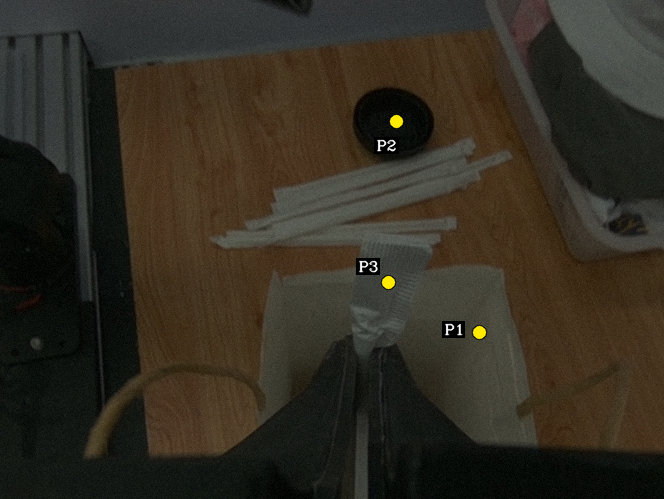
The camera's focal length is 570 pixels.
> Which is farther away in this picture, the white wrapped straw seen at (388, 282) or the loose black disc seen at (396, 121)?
loose black disc
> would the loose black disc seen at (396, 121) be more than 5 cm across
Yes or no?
yes
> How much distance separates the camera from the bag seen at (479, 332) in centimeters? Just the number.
32.2
